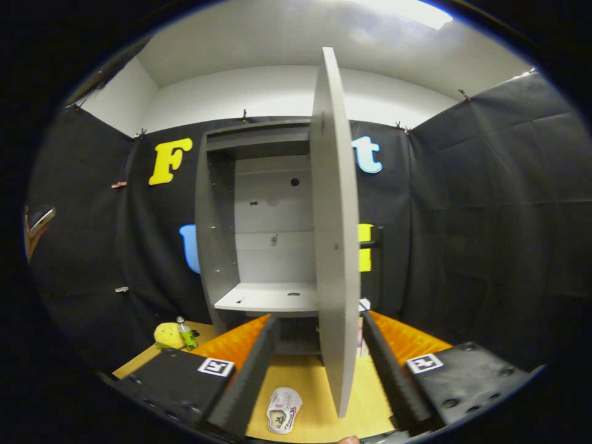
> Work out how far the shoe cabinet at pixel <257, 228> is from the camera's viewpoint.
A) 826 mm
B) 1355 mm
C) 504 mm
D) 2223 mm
A
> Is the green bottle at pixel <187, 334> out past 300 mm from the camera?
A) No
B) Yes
B
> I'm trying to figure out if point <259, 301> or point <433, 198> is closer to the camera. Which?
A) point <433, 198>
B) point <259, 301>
B
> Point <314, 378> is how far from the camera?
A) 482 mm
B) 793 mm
A
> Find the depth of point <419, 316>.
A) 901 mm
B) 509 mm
A
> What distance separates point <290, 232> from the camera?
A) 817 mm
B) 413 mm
A
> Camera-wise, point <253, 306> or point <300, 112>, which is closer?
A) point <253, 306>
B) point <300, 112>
A
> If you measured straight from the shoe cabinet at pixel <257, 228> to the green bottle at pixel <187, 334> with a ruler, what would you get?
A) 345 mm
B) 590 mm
B
